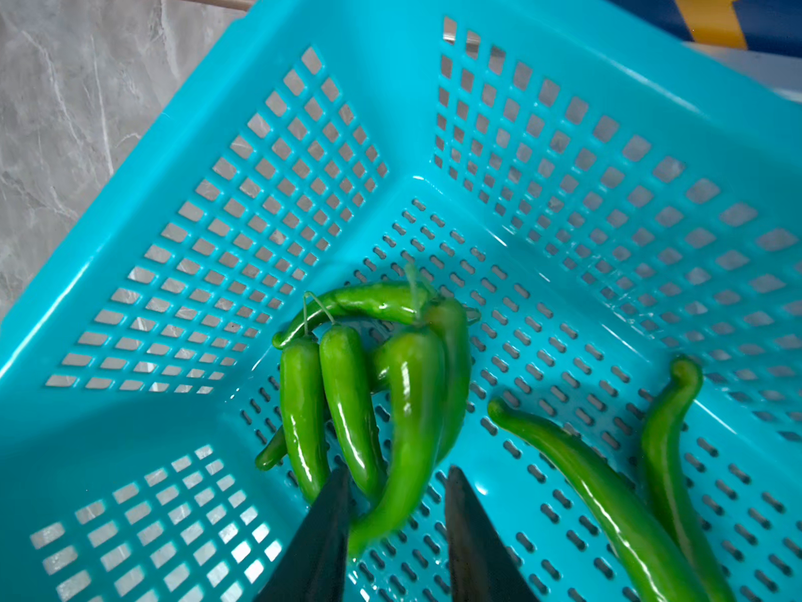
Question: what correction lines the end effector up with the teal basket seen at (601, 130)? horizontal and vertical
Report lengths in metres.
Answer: 0.066 m to the right and 0.083 m up to line up with the teal basket seen at (601, 130).

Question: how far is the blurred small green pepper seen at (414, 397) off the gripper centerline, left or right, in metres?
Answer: Looks like 0.006 m to the right.

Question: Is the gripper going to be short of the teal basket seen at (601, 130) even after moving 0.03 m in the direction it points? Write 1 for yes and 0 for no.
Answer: 1

